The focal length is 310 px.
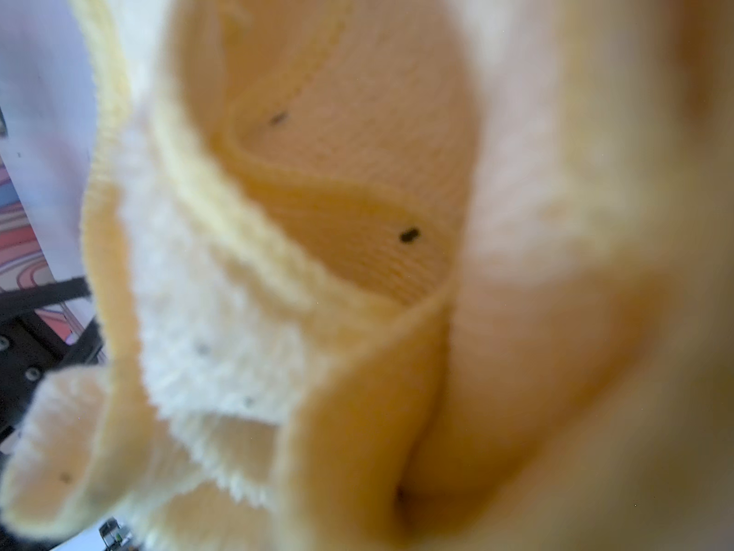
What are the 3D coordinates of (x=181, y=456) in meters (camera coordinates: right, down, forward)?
(-0.040, 0.036, 0.064)

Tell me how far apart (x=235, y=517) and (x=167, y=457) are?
19 millimetres

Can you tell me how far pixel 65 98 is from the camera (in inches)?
6.55

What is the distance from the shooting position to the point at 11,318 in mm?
161

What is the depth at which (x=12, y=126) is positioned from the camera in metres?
0.270

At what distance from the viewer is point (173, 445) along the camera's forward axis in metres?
0.064

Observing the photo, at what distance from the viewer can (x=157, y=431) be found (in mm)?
63

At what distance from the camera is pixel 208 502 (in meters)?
0.065

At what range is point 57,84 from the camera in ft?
0.545

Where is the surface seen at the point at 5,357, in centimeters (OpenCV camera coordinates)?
(-19.7, 4.2, 15.5)

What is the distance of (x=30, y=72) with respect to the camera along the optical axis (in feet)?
0.614

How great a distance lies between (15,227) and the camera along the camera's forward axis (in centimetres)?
40.4

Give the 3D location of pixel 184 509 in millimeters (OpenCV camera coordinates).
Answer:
(-40, 48, 65)
